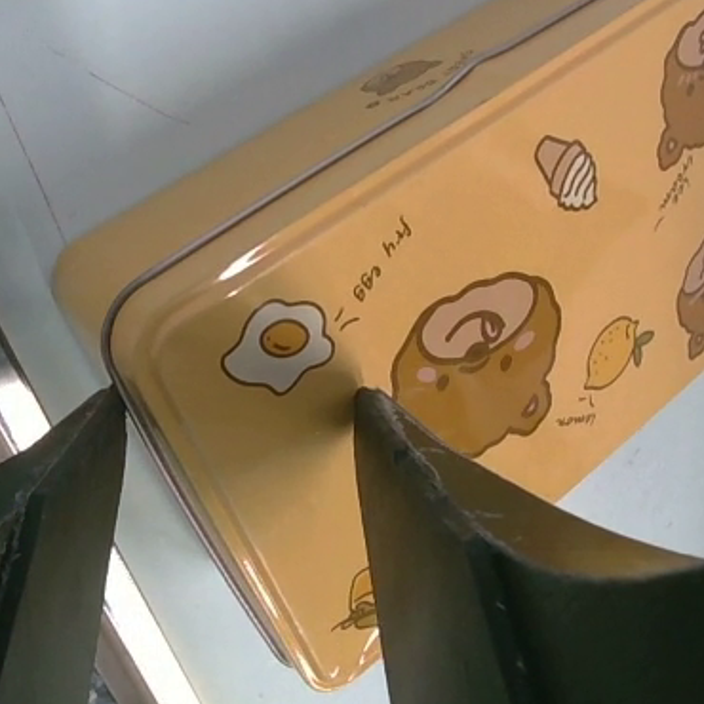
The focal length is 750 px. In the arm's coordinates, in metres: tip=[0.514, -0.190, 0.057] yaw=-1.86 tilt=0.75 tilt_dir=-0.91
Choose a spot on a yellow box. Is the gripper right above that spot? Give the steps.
Yellow box: pixel (516, 233)
Where the gripper would land: (238, 398)
Error right in the image ~ 0.062 m
Error up in the image ~ 0.030 m
Image right, in the arm's axes = (cos(yaw), sin(yaw)) = (cos(-1.86), sin(-1.86)) = (-0.285, -0.958)
Image up, in the arm's axes = (-sin(yaw), cos(yaw)) = (0.958, -0.285)
Move = error right * image right + error up * image up = 0.062 * (-0.285, -0.958) + 0.030 * (0.958, -0.285) = (0.011, -0.068) m
Target = tip + move = (0.514, -0.190) + (0.011, -0.068) = (0.525, -0.258) m
Distance to move = sqrt(0.011**2 + (-0.068)**2) = 0.069 m
Lined up (within 0.02 m)? 0.069 >= 0.02, so no
